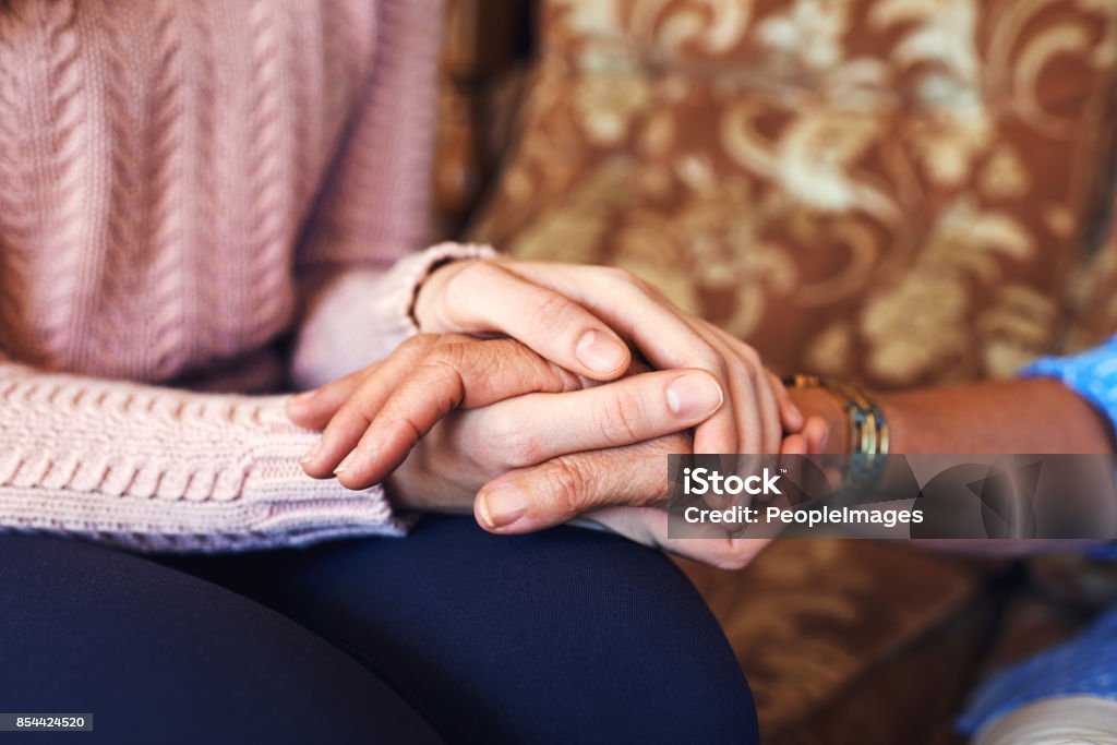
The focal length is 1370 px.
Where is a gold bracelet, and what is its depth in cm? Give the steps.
Position in the image: (859, 437)
Opposite edges: (839, 381), (872, 493)
Apparent size = √((872 - 839)² + (493 - 381)²) = 117 px
True size ≈ 4.9 cm
Depth = focal length · true size / apparent size = 1370 · 4.9 / 117 = 57.4 cm
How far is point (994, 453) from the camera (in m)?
0.593
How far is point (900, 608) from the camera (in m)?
0.735
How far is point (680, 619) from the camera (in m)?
0.497
